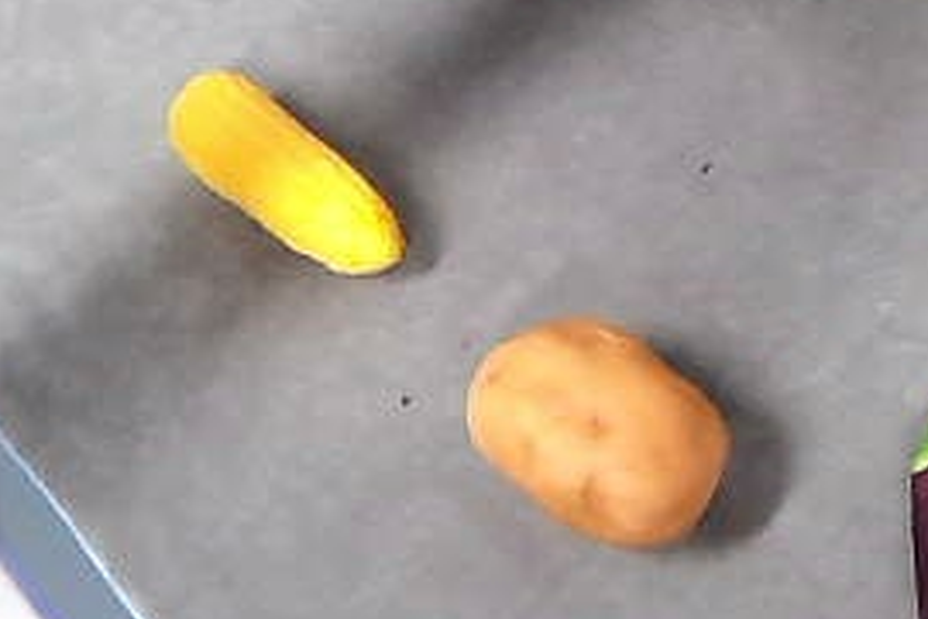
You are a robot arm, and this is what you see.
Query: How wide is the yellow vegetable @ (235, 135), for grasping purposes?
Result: 1.6 inches.
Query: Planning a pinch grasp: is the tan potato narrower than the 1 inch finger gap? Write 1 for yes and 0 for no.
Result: 0
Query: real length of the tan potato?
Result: 3.3 inches.
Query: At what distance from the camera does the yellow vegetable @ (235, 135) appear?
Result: 24.2 inches.
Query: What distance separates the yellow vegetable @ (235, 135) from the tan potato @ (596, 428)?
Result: 8.7 inches.
